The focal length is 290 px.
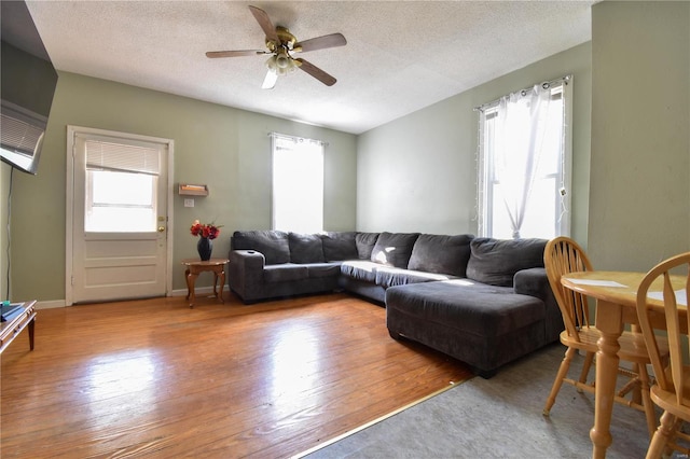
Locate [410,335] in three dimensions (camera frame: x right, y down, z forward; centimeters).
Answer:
(52, 84, 233)

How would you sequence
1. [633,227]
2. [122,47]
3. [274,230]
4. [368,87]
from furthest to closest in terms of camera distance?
[274,230] > [368,87] > [122,47] > [633,227]

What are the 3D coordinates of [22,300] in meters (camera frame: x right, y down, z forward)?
(-3.49, 0.76, 3.18)

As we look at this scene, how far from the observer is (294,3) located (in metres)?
2.22

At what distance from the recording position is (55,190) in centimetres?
335

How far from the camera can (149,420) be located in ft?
4.80

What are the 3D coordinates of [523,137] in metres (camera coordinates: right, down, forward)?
(1.84, -0.95, 3.04)

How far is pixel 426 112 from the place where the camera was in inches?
165

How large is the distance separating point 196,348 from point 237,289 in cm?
149

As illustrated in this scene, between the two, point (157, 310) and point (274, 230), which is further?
point (274, 230)

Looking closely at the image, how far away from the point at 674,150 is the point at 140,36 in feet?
13.8

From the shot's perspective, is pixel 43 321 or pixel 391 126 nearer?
pixel 43 321

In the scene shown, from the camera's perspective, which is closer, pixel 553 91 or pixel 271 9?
pixel 271 9

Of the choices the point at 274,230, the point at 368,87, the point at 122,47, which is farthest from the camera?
the point at 274,230

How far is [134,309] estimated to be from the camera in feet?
10.9

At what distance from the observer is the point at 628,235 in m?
2.10

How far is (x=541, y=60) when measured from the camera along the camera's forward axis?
116 inches

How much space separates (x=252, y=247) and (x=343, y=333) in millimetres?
2074

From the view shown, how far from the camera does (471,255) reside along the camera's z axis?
3.13 m

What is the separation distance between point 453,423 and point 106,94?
4.77 metres

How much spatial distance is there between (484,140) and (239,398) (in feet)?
11.5

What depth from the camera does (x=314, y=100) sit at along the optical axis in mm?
4008

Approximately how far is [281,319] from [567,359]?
2.39 metres
